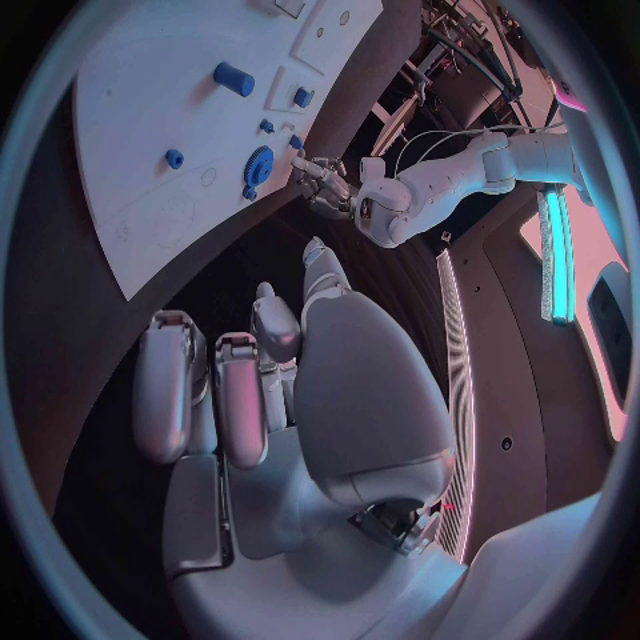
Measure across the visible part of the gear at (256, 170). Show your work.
Actual size ≈ 7.8 cm
Opposite edges: (242, 195), (270, 149)
Size in the image = sqrt((270 - 242)^2 + (195 - 149)^2) = 54 px
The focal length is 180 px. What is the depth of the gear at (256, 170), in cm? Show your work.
Distance = focal length * actual size / size in the image = 180 * 7.8 / 54 = 26.0 cm
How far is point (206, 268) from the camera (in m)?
0.34
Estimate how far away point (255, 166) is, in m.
0.23
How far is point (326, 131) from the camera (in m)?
0.36
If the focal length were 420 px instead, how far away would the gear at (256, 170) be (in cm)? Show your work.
Distance = focal length * actual size / size in the image = 420 * 7.8 / 54 = 60.7 cm
